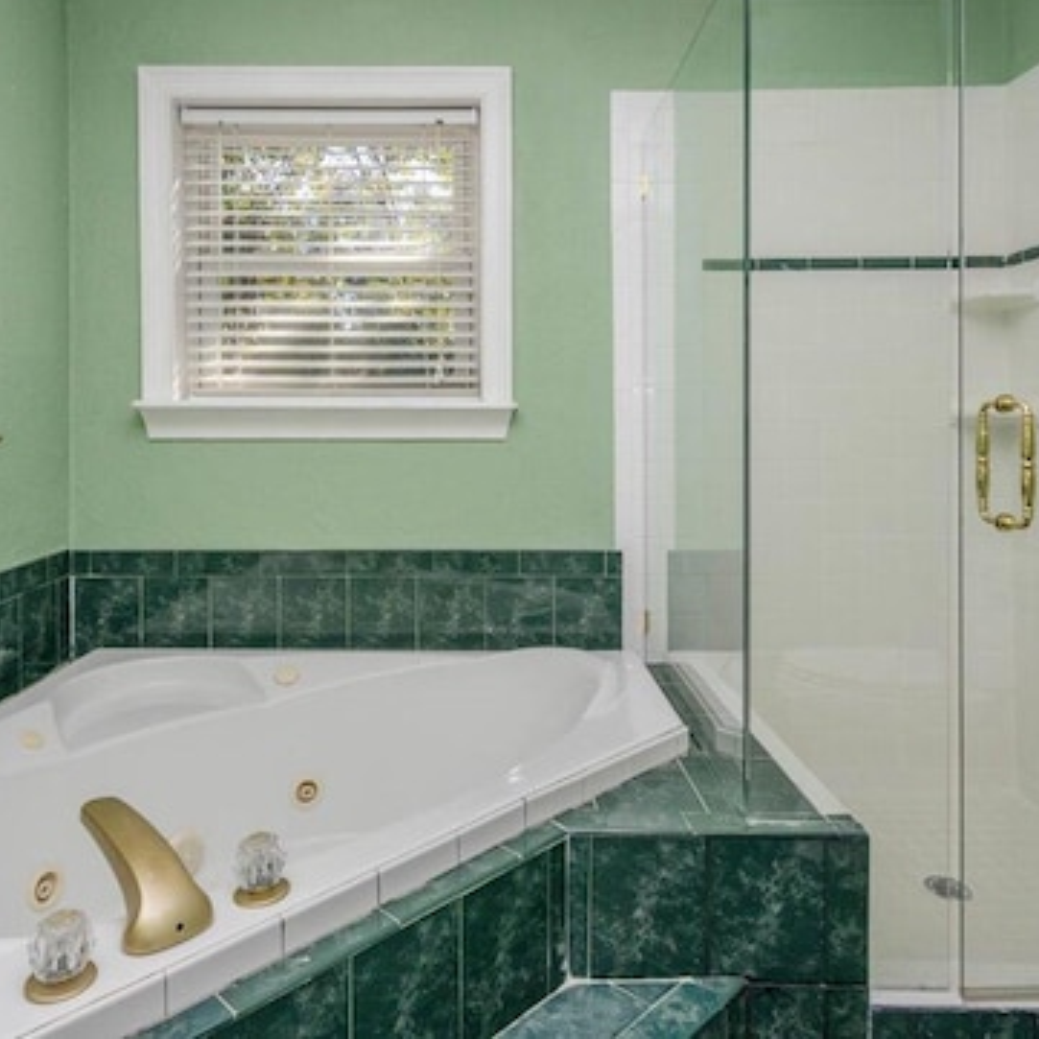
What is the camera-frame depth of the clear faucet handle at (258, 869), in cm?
108.3
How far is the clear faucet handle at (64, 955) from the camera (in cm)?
91.7
